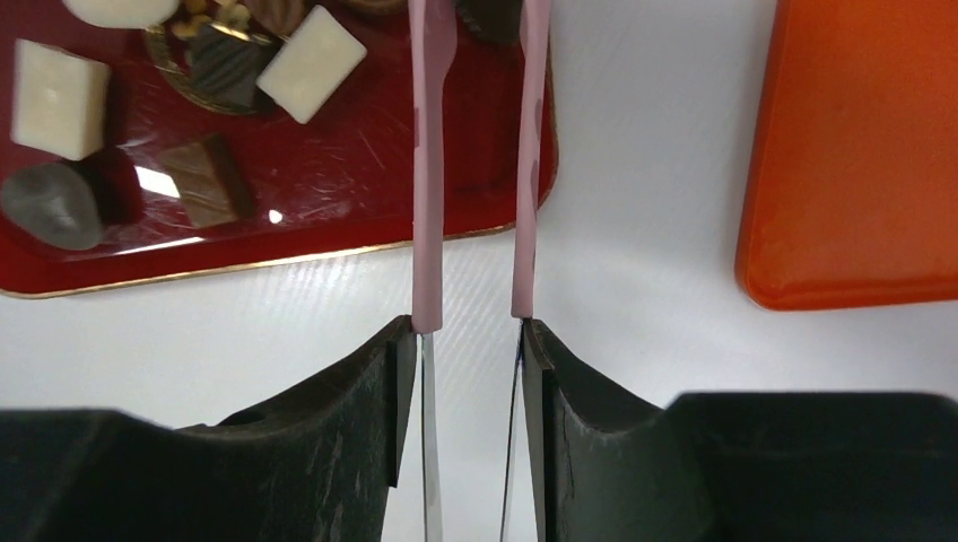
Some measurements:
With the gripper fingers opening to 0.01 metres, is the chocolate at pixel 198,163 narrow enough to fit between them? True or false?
false

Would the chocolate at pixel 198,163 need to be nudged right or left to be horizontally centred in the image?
right

